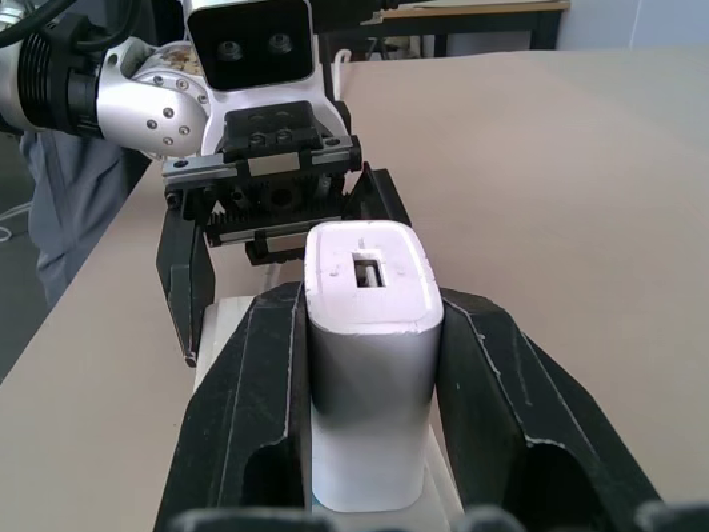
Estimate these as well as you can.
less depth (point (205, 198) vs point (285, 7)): point (285, 7)
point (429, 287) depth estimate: 8.9 centimetres
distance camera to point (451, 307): 8.6 centimetres
